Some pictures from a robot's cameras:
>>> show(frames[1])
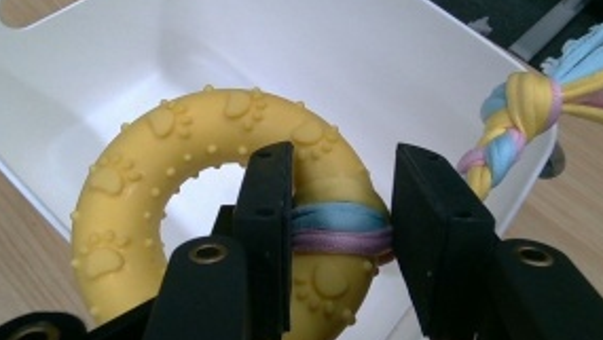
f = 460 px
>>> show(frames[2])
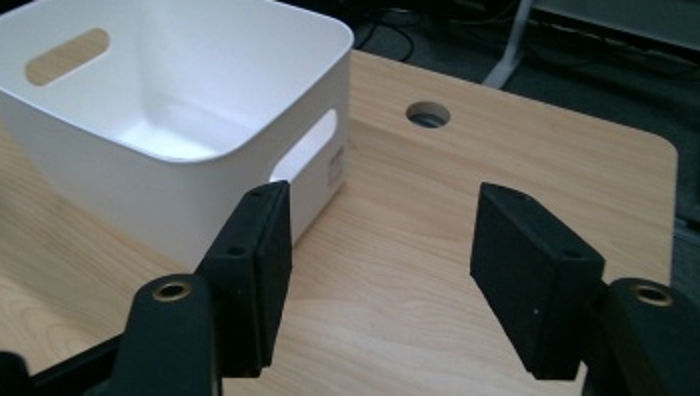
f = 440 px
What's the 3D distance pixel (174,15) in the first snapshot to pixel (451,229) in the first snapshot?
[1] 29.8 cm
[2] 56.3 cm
1

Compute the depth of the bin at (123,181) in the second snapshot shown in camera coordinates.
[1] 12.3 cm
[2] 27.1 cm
2

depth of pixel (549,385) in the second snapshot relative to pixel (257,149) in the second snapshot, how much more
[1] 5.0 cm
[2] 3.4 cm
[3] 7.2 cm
1

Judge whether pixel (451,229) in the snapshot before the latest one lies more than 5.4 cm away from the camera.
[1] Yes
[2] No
1

